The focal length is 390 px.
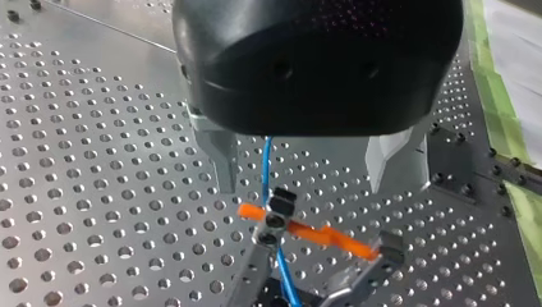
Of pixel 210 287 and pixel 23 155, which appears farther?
pixel 23 155

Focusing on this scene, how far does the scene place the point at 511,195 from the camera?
395mm

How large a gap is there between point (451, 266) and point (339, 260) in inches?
3.85

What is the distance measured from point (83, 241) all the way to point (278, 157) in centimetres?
16.4

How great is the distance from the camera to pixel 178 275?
0.24 m

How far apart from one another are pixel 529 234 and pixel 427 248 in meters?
0.12

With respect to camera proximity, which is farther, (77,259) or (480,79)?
(480,79)

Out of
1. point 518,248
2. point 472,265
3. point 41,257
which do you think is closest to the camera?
point 41,257

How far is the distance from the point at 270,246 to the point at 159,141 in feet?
0.79

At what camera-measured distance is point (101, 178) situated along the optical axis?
0.892ft

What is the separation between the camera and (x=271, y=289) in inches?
4.69

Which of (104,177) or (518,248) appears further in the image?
(518,248)

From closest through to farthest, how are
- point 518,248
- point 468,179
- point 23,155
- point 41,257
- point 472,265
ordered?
point 41,257
point 23,155
point 472,265
point 518,248
point 468,179

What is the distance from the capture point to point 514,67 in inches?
25.27

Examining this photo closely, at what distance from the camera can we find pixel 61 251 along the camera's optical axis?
0.757ft

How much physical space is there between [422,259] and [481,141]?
213mm

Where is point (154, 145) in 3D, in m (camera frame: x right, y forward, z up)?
(-0.096, 0.306, 0.016)

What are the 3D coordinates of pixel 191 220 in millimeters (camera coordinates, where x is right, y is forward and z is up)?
(-58, 269, -38)

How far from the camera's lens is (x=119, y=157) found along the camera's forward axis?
28.8 centimetres

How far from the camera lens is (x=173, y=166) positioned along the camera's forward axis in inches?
11.68

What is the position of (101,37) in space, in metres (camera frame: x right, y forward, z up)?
(-0.169, 0.379, 0.124)

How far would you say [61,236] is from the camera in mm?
237
